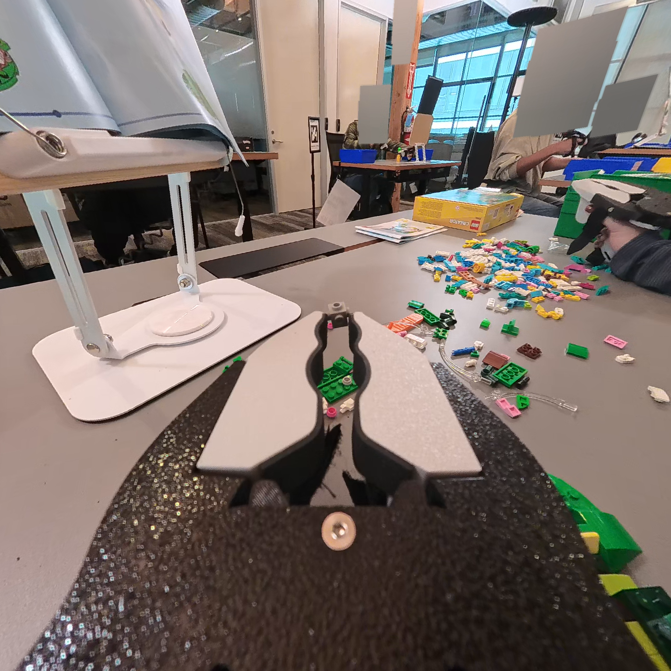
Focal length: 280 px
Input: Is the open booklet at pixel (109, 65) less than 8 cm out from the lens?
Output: No
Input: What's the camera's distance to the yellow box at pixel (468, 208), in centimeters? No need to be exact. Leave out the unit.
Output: 67
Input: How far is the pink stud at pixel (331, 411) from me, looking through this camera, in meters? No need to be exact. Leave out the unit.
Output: 0.21
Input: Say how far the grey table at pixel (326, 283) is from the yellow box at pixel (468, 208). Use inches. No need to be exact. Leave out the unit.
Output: 19
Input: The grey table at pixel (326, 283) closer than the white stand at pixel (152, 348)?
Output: No
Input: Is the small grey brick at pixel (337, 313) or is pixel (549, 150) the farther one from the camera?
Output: pixel (549, 150)
